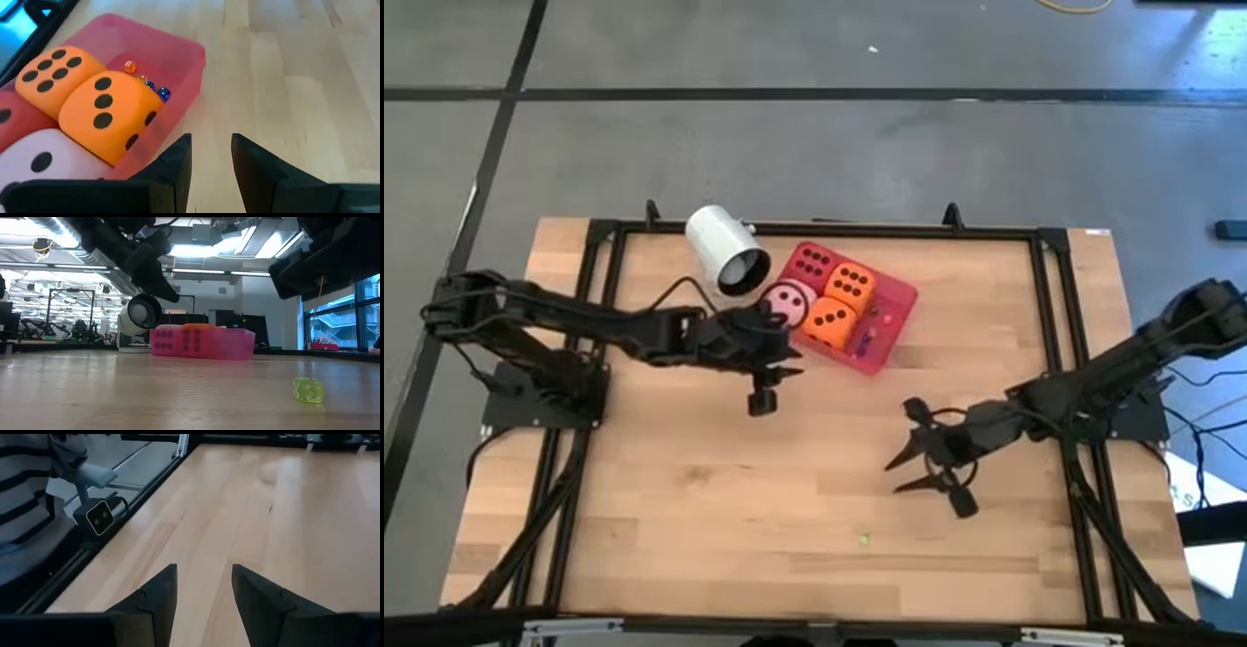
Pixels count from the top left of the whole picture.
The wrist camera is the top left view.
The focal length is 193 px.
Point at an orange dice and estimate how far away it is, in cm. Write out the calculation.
Location: (51, 74)
Endpoints: (31, 103), (83, 50)
Size in the image = sqrt((83 - 31)^2 + (103 - 50)^2) = 74 px
Actual size: about 7.8 cm
Distance = focal length * actual size / size in the image = 193 * 7.8 / 74 = 20.3 cm
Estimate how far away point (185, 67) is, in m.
0.277
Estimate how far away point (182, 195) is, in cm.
7.4
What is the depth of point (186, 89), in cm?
22.2
